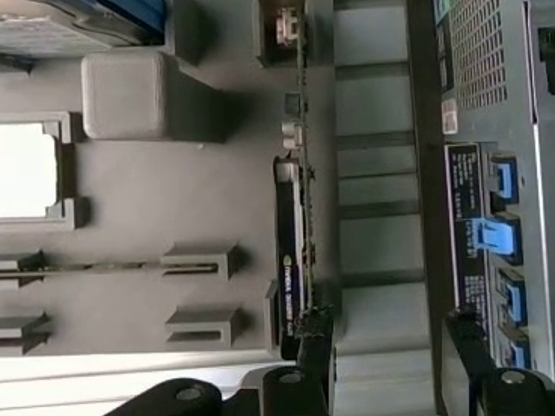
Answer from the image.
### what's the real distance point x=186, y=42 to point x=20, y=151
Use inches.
4.2 inches

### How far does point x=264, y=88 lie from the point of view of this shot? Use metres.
0.333 metres

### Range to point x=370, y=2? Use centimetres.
32.6 centimetres

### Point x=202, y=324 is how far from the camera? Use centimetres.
32.7 centimetres

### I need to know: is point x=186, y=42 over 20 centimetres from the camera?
Yep

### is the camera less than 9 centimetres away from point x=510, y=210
Nope

